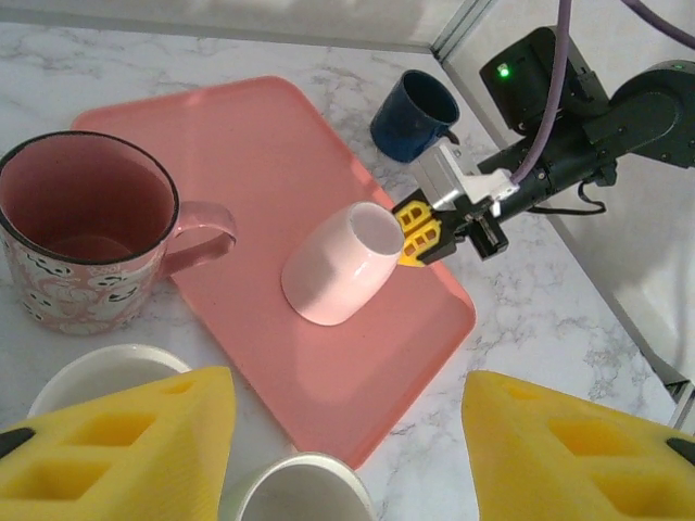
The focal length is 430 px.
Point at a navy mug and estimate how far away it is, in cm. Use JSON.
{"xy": [418, 113], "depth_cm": 50.1}
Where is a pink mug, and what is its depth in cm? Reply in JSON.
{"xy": [92, 214], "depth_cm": 29.6}
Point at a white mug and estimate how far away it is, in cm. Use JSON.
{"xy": [307, 485], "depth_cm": 26.6}
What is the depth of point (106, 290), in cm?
24.0
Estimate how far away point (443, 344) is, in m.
0.453
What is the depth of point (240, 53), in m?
0.521
